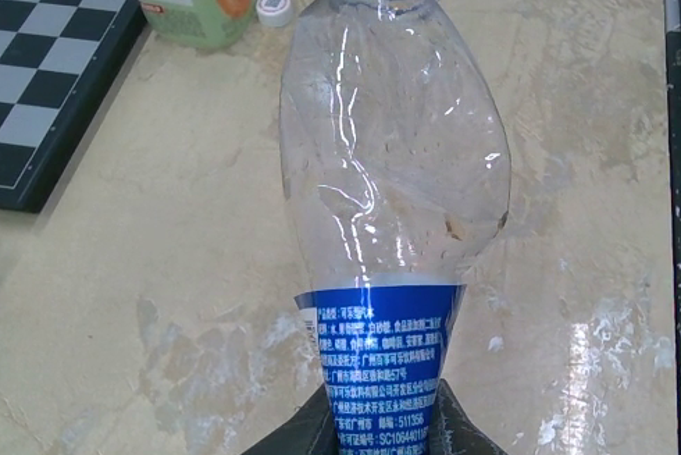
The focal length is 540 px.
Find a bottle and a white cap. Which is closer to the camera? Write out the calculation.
Bottle: pixel (396, 149), depth: about 10.5 cm
White cap: pixel (273, 6), depth: about 45.2 cm
Depths: 10.5 < 45.2
Closer: bottle
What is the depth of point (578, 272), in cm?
34.7
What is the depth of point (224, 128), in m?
0.407
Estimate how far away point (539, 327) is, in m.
0.331
